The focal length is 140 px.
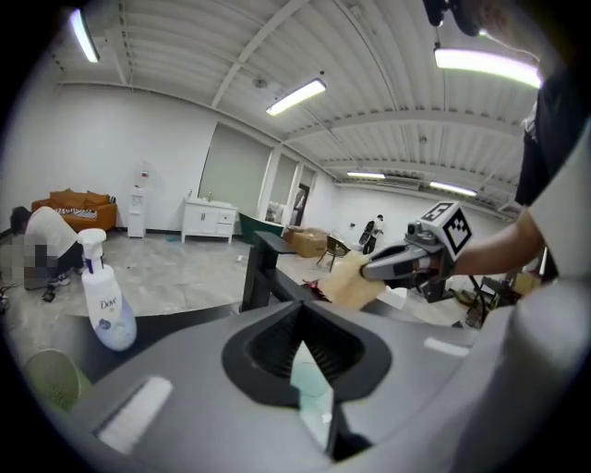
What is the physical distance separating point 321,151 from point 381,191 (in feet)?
8.068

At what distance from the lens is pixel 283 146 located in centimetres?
350.9

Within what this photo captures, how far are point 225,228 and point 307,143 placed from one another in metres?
3.046

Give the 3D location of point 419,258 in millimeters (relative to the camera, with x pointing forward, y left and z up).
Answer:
(159, -174, -34)

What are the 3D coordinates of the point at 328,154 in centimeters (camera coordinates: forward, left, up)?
(378.3, -91.5, 240.4)

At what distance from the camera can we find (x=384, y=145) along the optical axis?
7.900ft

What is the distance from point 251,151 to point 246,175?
613 mm

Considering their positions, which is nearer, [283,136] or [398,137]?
[398,137]

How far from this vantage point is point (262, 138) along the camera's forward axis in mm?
3073

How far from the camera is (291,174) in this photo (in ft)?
13.555

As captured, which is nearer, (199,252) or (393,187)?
(199,252)

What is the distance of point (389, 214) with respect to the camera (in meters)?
4.087

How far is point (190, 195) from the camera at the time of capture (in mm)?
2346

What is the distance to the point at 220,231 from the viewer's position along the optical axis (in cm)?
260.9

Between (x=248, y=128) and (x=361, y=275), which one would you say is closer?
(x=361, y=275)

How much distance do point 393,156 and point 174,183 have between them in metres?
4.843

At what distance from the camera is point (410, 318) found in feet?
1.044
